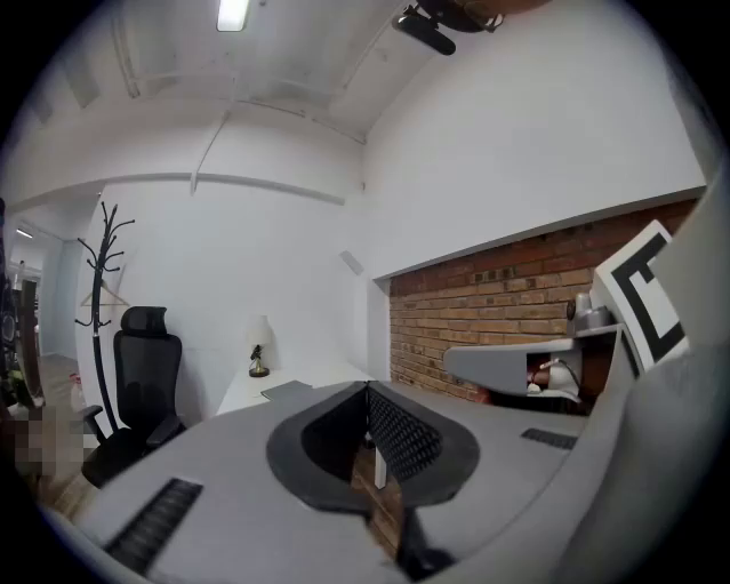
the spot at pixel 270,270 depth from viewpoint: 1169 millimetres.
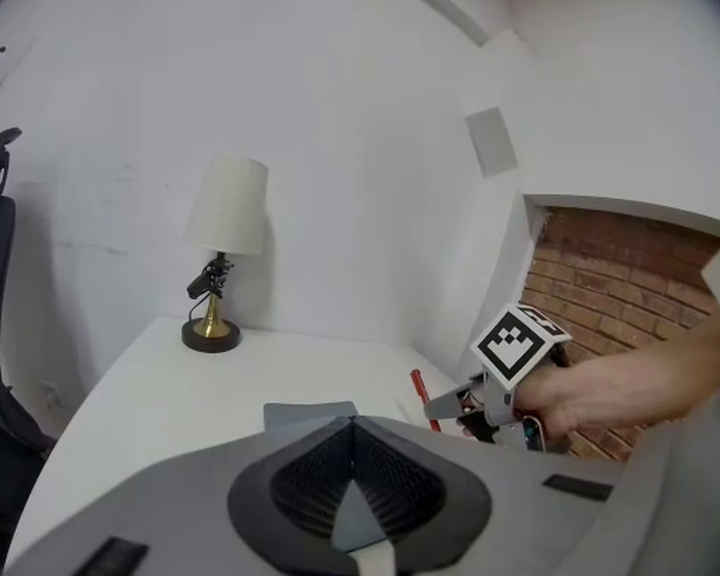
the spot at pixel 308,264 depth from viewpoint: 568 millimetres.
